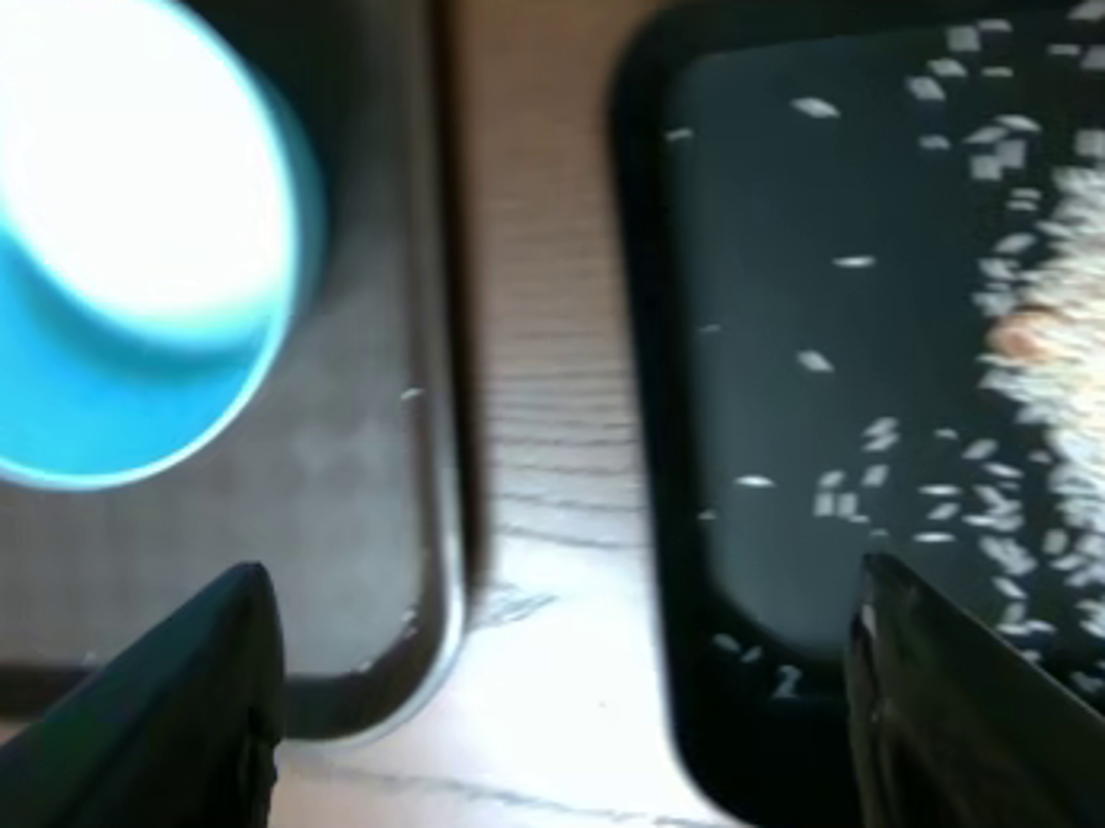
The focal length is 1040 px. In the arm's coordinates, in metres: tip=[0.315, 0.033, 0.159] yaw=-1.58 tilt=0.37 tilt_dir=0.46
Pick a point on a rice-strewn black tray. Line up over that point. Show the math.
Rice-strewn black tray: at (762, 192)
Going straight down, the gripper lands at: (662, 351)
Gap right in the picture ≈ 0.024 m
Gap up in the picture ≈ 0.039 m
Picture right, in the arm's axes = (cos(yaw), sin(yaw)) = (cos(-1.58), sin(-1.58)) = (-0.009, -1.000)
Picture up, in the arm's axes = (-sin(yaw), cos(yaw)) = (1.000, -0.009)
Move = gap right · picture right + gap up · picture up = 0.024 · (-0.009, -1.000) + 0.039 · (1.000, -0.009) = (0.039, -0.024) m
New position = tip + move = (0.315, 0.033) + (0.039, -0.024) = (0.354, 0.009) m
Distance to move = √(0.039² + (-0.024)²) = 0.046 m
Lined up before moving (within 0.02 m)? 0.046 ≥ 0.02, so no
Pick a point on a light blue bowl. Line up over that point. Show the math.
Light blue bowl: at (68, 202)
Going straight down, the gripper lands at: (662, 351)
Gap right in the picture ≈ -0.162 m
Gap up in the picture ≈ 0.036 m
Picture right, in the arm's axes = (cos(yaw), sin(yaw)) = (cos(-1.58), sin(-1.58)) = (-0.009, -1.000)
Picture up, in the arm's axes = (-sin(yaw), cos(yaw)) = (1.000, -0.009)
Move = gap right · picture right + gap up · picture up = -0.162 · (-0.009, -1.000) + 0.036 · (1.000, -0.009) = (0.037, 0.162) m
New position = tip + move = (0.315, 0.033) + (0.037, 0.162) = (0.352, 0.195) m
Distance to move = √(0.037² + 0.162²) = 0.166 m
Lined up before moving (within 0.02 m)? 0.166 ≥ 0.02, so no
